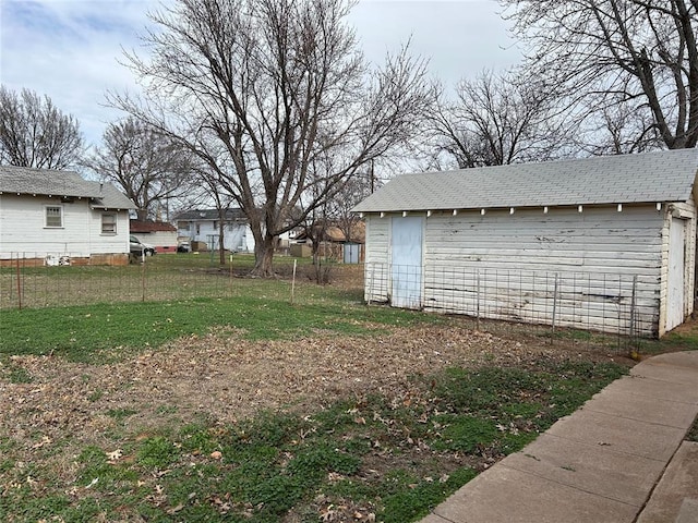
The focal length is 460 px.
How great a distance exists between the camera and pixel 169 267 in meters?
24.1

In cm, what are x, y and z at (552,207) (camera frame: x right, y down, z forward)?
(434, -115, 986)

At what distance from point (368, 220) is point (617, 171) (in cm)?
617

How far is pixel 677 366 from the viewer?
664 centimetres

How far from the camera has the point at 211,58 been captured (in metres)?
18.6

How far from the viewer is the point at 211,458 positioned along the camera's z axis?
11.3 ft

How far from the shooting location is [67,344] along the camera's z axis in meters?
6.72

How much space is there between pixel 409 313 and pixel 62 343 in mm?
7450

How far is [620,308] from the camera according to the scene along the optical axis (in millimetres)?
9273

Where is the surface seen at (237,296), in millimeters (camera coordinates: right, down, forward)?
(-3037, 963, 12539)

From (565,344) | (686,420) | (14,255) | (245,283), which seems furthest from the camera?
(14,255)

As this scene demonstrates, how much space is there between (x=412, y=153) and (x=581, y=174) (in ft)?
33.3

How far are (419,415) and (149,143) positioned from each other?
2781cm

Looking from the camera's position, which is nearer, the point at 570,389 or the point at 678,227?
the point at 570,389

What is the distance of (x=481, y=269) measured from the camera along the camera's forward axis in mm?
11141

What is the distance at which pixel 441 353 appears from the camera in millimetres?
7020

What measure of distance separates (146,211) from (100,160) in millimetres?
5568

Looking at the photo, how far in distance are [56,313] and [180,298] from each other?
340cm

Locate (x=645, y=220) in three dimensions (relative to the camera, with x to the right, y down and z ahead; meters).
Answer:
(5.79, -0.80, 9.03)

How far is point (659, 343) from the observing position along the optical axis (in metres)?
8.48

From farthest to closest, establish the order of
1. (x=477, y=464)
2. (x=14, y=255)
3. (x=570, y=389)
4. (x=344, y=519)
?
1. (x=14, y=255)
2. (x=570, y=389)
3. (x=477, y=464)
4. (x=344, y=519)

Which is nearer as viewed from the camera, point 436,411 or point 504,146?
point 436,411

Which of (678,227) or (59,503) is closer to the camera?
(59,503)
